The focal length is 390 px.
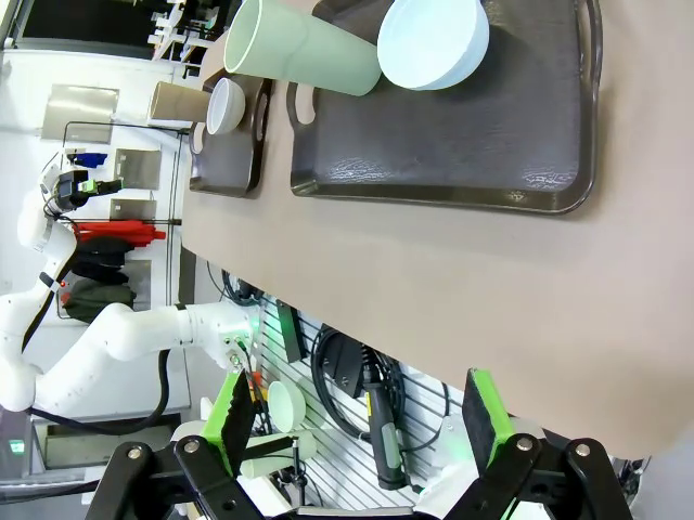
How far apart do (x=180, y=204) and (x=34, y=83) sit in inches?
86.26

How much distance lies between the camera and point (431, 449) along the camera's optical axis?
553mm

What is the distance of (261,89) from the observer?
0.63 m

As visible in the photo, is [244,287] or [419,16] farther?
[244,287]

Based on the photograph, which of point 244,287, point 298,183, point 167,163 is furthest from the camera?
point 167,163

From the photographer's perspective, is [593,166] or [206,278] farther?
[206,278]

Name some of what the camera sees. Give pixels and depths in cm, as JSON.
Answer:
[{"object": "pale green cup", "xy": [298, 48], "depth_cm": 33.3}, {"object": "light blue bowl", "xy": [434, 41], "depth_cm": 29.9}, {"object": "slatted panel", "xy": [343, 468], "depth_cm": 72.2}]

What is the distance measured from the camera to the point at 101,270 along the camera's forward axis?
3643mm

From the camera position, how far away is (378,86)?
1.361 feet

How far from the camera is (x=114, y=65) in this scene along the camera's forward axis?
125.93 inches

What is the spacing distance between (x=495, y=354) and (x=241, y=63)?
0.35 metres

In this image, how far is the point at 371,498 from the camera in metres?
0.65

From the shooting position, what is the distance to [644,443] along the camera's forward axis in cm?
20.6

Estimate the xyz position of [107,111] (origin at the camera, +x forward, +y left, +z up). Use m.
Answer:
(3.302, 2.463, 1.616)

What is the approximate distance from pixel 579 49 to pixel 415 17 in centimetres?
15.2

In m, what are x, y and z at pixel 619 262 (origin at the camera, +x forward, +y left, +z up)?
(0.232, -0.191, 0.004)

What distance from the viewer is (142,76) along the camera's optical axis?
11.180 feet

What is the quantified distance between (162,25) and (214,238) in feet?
8.76
